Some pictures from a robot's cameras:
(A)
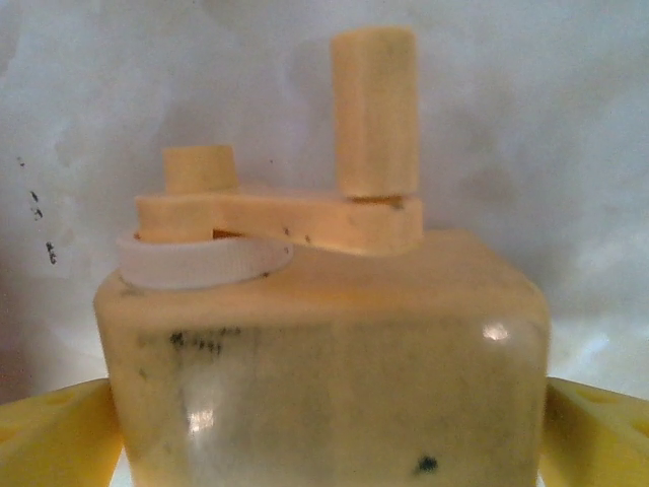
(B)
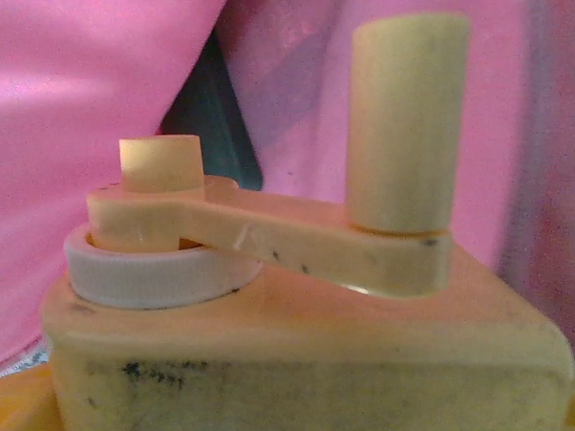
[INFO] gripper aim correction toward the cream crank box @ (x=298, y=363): 0.1 inches right and 1.2 inches up
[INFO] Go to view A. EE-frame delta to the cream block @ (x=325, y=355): 0.0 inches left, 1.1 inches up and 0.7 inches back
